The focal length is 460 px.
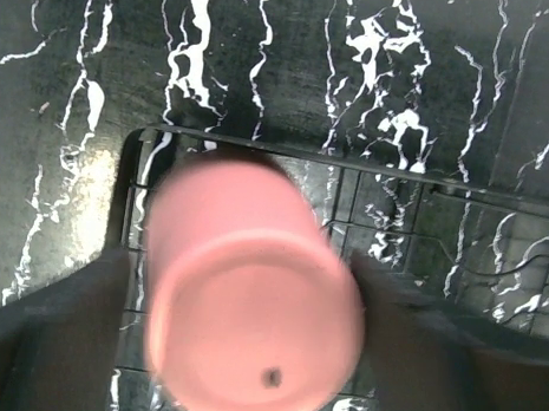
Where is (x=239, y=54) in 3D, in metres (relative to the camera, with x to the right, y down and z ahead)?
(-0.020, -0.086, 0.259)

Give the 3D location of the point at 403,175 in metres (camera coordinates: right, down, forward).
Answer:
(0.078, -0.018, 0.284)

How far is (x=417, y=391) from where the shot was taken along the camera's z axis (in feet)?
0.32

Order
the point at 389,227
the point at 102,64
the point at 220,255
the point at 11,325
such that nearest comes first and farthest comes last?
1. the point at 11,325
2. the point at 220,255
3. the point at 102,64
4. the point at 389,227

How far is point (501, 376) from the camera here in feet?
0.22

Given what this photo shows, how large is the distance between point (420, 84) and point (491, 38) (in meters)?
0.05

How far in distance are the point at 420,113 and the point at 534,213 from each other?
0.10m

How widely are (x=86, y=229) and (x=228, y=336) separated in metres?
0.17

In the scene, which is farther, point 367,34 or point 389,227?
point 389,227

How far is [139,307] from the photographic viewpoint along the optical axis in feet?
0.92

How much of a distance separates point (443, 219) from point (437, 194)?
0.02 meters

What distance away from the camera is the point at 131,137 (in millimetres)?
260

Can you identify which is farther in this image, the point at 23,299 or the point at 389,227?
the point at 389,227

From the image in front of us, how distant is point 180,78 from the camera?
25.7 cm

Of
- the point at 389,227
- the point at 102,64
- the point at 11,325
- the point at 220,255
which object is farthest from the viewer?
the point at 389,227

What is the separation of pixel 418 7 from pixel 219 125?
134mm

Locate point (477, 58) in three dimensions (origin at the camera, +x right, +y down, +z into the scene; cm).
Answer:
(12.0, -8.7, 27.7)

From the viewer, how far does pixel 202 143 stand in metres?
0.27

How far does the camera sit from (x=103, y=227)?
267 mm

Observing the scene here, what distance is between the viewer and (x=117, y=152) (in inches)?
10.24

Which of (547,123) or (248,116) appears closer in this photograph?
(248,116)

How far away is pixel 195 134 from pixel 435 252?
0.17 metres

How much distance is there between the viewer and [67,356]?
0.09 metres
